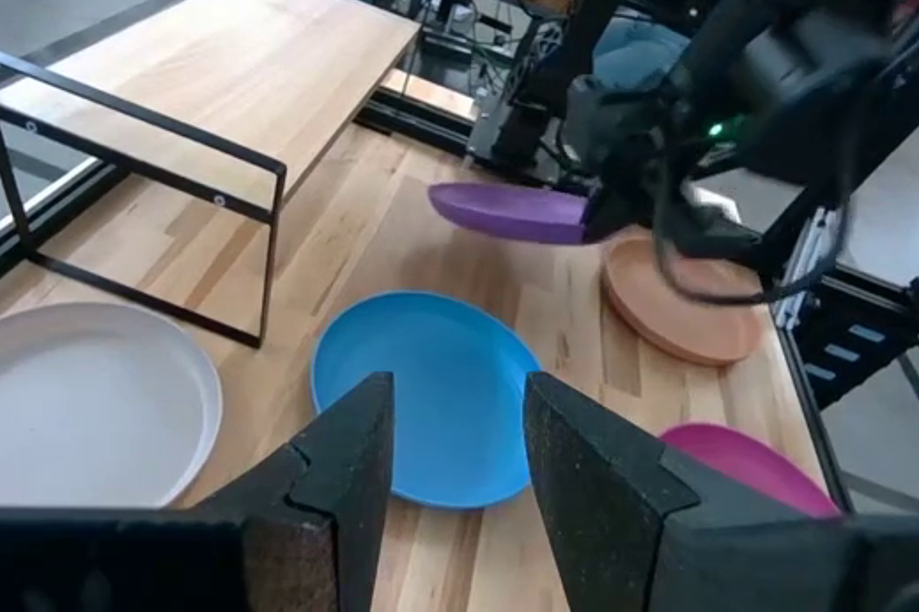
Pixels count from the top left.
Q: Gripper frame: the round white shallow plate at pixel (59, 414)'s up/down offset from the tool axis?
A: Down by 14.7 cm.
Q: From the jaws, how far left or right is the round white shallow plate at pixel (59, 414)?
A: Left by 24.8 cm.
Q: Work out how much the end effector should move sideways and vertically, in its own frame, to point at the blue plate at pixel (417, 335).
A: Left by 0.9 cm / down by 14.7 cm.
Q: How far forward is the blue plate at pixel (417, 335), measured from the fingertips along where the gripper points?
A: Approximately 36.7 cm.
